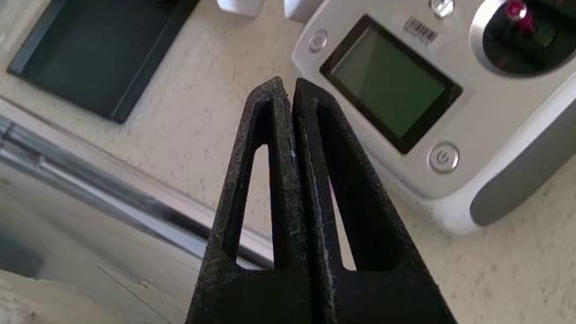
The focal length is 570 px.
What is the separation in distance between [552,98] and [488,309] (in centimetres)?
10.8

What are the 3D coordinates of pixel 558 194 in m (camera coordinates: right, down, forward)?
(0.137, 0.016, 0.305)

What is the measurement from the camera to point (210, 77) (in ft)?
1.556

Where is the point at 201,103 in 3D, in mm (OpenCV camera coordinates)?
(-72, -49, 467)

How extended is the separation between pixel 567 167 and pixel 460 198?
67 millimetres

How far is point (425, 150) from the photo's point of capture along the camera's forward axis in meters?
0.296

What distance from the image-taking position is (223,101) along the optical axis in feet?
1.492

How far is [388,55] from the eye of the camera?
12.91 inches

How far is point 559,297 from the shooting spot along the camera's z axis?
28.7 cm

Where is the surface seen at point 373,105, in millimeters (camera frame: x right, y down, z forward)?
(47, -32, 323)

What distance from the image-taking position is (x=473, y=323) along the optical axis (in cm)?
29.9

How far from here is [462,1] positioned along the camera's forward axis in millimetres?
311

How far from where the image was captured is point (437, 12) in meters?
0.316

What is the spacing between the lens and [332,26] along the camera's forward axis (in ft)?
1.189
